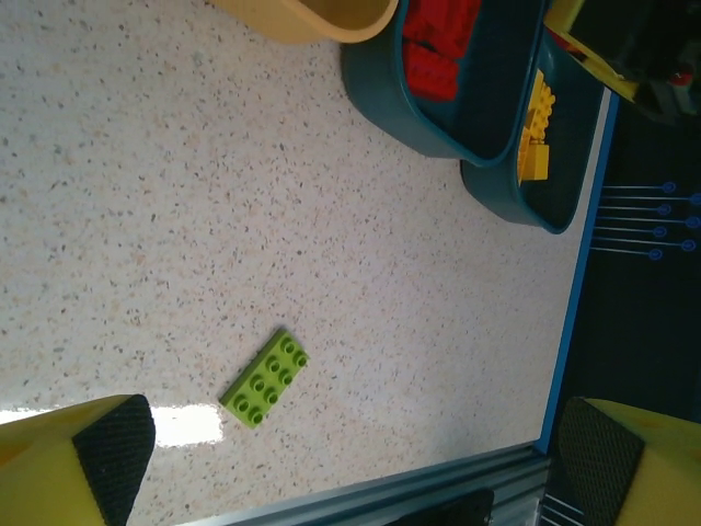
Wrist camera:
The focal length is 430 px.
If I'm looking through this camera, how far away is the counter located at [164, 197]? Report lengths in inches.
9.5

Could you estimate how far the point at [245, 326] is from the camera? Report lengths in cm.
28.6

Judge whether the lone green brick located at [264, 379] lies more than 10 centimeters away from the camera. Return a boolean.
True

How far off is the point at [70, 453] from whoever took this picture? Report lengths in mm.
68

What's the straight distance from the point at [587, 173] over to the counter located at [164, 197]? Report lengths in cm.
66.6

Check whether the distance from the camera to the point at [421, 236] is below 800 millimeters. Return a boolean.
True

